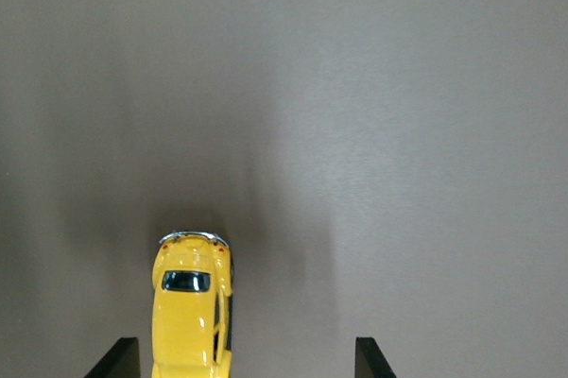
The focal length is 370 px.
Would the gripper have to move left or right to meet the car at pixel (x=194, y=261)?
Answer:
left
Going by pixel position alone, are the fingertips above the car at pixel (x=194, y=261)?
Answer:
no
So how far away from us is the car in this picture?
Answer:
approximately 8 inches
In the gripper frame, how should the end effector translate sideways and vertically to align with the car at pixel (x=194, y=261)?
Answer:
left 1 inch, then up 1 inch
